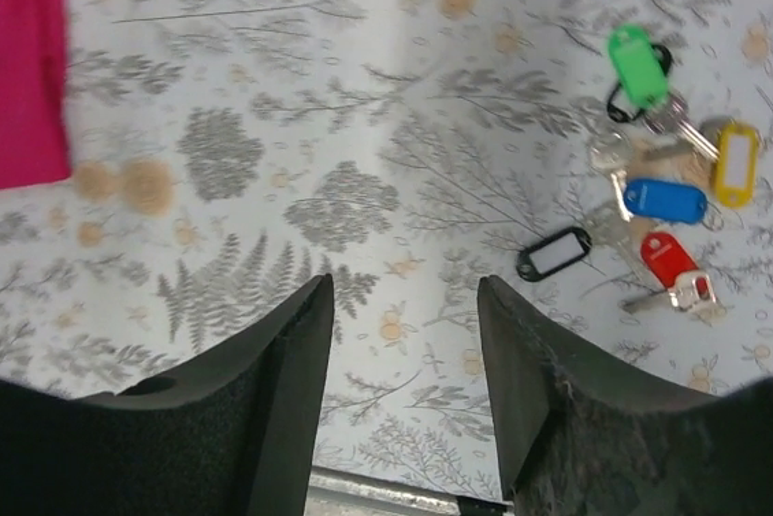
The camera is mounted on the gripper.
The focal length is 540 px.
Give the horizontal offset in the image from the fingertips to the blue tag at pixel <658, 199>.
=> 14.5 cm to the right.
Robot self-check: advance 5 cm in gripper direction; still short of the red key at pixel <661, 252>? Yes or no?
=> Yes.
Determine if the red key at pixel <661, 252> is positioned left of the end effector. Yes or no?
=> No.
Distance of the yellow-tagged key at pixel <740, 140> from the lens?
=> 29.8 cm.
How far must I push the gripper forward so the fingertips line up with the magenta cloth at pixel <17, 143>?
=> 18.6 cm.
how much to nudge the hand left or right for the yellow-tagged key at pixel <740, 140>
=> 18.6 cm to the right.
